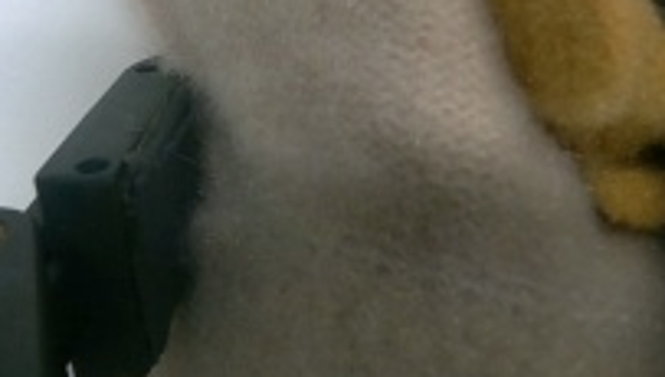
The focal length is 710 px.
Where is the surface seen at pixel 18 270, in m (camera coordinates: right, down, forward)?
(-0.029, 0.007, 0.068)

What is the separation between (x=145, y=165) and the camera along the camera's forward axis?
0.247 feet

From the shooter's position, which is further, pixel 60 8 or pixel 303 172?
pixel 60 8

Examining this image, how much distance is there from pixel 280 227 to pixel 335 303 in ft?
0.034

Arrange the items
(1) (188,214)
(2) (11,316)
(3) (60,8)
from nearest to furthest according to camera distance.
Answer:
1. (2) (11,316)
2. (1) (188,214)
3. (3) (60,8)

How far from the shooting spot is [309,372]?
0.080 meters

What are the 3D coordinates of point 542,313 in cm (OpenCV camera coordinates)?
(2.2, 1.3, 7.4)

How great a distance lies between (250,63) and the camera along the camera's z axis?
7.9 cm

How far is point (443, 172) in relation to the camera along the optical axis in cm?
7.0

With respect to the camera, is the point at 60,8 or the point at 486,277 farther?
the point at 60,8

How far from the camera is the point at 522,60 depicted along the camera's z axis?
6.9cm

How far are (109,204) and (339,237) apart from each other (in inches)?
0.93

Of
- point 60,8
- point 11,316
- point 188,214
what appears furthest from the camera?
point 60,8

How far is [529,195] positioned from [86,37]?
9.4cm

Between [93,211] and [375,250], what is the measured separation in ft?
0.095

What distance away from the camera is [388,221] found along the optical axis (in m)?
0.074

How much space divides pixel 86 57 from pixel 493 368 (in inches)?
3.75

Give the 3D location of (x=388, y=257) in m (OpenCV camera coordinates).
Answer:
(0.006, 0.007, 0.075)

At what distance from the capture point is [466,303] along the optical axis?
0.074 m

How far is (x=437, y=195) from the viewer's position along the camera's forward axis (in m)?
0.071

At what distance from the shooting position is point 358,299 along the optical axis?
0.077 metres

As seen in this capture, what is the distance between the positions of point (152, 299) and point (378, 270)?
0.082 ft

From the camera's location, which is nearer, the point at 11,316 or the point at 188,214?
the point at 11,316
